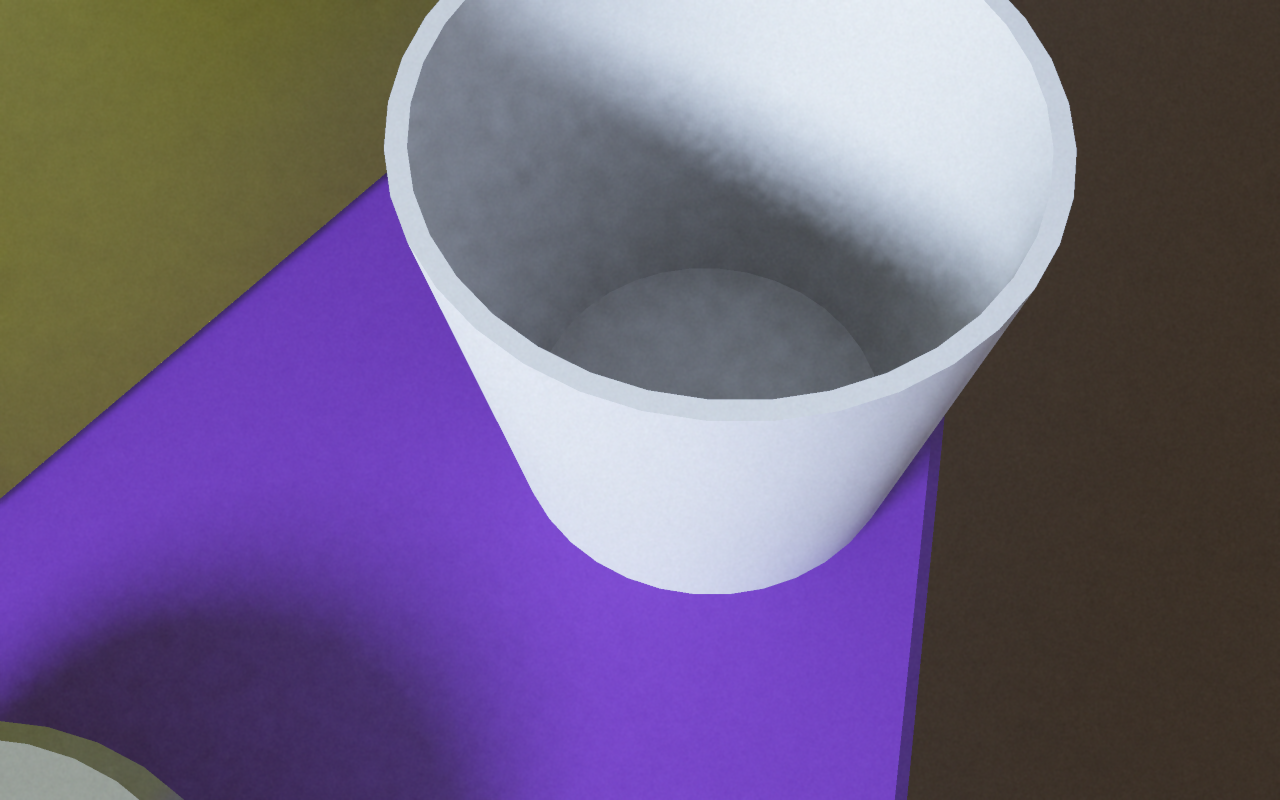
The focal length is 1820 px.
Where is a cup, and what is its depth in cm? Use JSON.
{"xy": [726, 251], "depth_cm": 31.4}
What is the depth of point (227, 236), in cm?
30.2
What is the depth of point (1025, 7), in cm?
159.9
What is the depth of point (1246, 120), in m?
1.534
